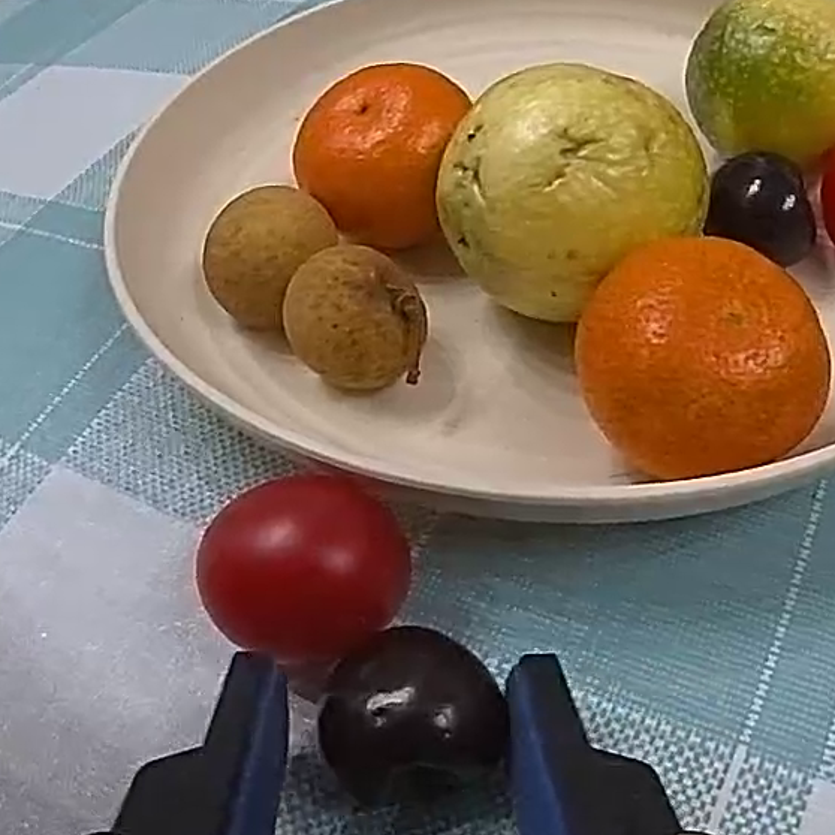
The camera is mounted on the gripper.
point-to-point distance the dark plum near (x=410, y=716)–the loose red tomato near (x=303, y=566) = 3 centimetres.
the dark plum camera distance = 11 centimetres.
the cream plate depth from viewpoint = 22 centimetres.
